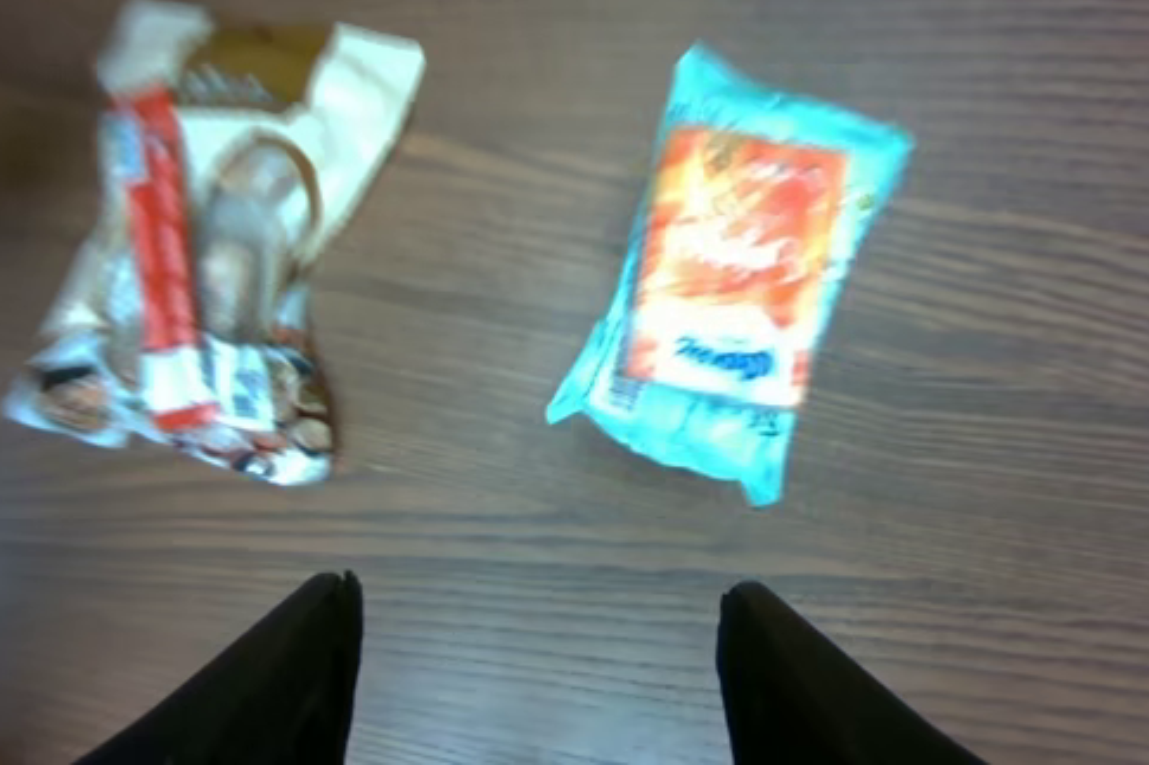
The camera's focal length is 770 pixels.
For the orange packet, the width is 52 mm.
From one end to the other, the orange packet is roughly 74 mm.
